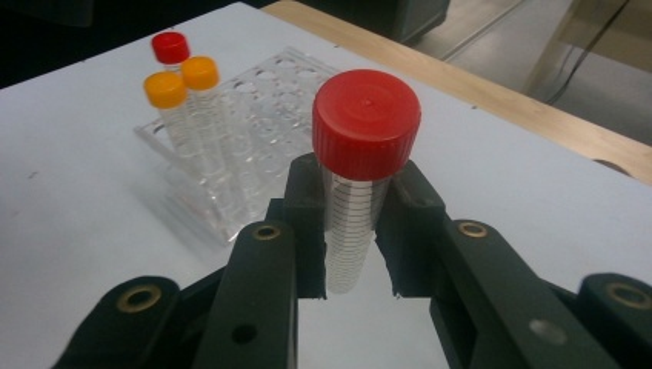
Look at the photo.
To grasp the cap seen at (x=200, y=73), what opening width is needed, in inches?
0.8 in
What distance is the cap seen at (x=200, y=73) from the camera at, in inches?
7.5 in
